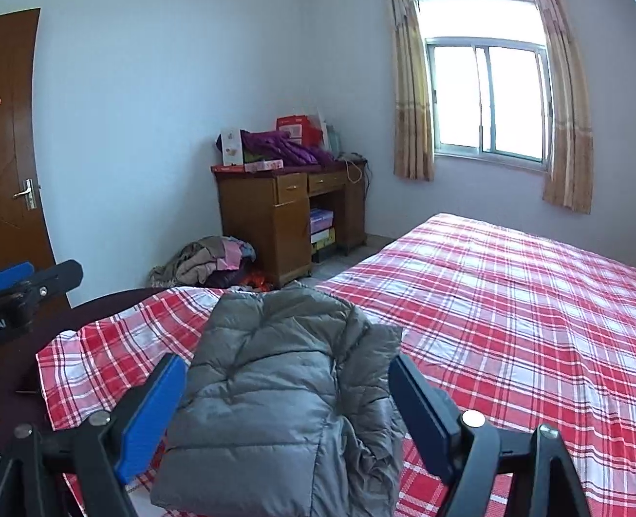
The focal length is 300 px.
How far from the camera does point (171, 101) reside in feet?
4.92

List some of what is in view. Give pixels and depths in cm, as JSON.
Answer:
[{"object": "brown wooden desk", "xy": [288, 223], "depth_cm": 181.7}]

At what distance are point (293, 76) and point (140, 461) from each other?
274.3 centimetres

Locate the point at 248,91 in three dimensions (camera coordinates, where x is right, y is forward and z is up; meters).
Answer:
(-0.488, 1.945, 1.271)

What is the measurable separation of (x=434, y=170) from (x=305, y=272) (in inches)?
49.90

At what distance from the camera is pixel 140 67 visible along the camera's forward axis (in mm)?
1261

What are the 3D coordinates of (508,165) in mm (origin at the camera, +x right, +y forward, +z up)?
(1395, 1760, 683)

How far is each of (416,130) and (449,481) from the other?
2.32m

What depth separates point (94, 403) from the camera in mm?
319

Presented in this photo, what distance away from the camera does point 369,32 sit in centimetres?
196.1

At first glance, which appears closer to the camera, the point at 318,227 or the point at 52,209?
the point at 52,209

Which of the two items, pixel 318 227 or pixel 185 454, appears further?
pixel 318 227

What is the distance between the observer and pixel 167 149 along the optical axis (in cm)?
157.4

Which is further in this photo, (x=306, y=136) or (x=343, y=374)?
(x=306, y=136)

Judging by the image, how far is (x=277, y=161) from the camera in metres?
1.63

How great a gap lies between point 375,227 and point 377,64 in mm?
1436

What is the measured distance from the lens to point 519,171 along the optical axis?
171.8 cm

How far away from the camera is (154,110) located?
1.43 m
